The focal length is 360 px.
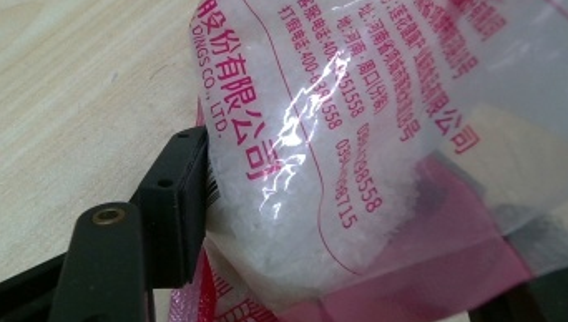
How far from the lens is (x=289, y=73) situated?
85 mm

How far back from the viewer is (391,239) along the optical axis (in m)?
0.07

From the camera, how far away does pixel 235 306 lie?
0.312ft

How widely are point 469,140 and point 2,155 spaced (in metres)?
0.14

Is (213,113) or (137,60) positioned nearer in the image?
(213,113)

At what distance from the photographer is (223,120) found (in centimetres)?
8.6

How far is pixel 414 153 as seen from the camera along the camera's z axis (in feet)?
0.23

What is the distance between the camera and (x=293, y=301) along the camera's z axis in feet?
0.25

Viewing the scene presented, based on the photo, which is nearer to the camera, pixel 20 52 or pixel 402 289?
pixel 402 289

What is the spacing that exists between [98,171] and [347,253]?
0.301 feet

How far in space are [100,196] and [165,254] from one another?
0.06 m

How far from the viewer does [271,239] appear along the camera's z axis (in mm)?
76

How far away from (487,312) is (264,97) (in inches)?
2.39

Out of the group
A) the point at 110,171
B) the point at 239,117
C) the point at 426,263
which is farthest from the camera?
the point at 110,171

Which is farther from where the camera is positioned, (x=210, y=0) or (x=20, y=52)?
(x=20, y=52)

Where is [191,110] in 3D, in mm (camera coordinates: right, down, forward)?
(-35, -19, 136)

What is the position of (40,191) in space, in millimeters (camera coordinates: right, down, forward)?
(-80, 10, 115)

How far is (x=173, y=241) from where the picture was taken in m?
0.07

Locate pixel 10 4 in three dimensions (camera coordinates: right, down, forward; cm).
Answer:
(-11.2, -6.4, 14.2)

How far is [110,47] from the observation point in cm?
14.1

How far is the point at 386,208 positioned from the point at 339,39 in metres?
0.04

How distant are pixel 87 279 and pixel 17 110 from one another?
10.3cm

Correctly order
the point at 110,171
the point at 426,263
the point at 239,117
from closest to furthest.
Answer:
1. the point at 426,263
2. the point at 239,117
3. the point at 110,171
